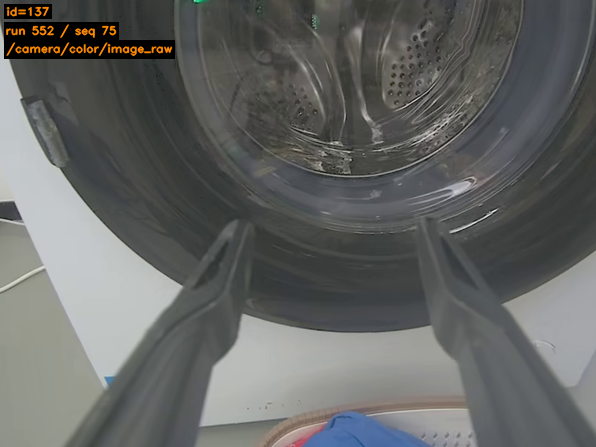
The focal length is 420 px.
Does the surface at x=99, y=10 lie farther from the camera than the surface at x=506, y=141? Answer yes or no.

No

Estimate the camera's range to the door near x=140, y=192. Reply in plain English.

The camera depth at the door near x=140, y=192 is 0.323m.

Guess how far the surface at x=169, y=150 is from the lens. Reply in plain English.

The distance from the camera to the surface at x=169, y=150 comes out to 0.321m.

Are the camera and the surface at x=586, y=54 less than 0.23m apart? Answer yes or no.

No

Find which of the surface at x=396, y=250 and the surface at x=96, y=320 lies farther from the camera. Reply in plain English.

Between the surface at x=396, y=250 and the surface at x=96, y=320, the one lying at greater depth is the surface at x=96, y=320.

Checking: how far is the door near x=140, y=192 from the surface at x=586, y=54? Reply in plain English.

The direct distance between the door near x=140, y=192 and the surface at x=586, y=54 works out to 0.358m.

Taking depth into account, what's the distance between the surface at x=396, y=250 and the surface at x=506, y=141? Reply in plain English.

As the crow flies, the surface at x=396, y=250 to the surface at x=506, y=141 is 0.142m.

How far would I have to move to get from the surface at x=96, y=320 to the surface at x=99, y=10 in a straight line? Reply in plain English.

The actual distance between the surface at x=96, y=320 and the surface at x=99, y=10 is close to 0.300m.

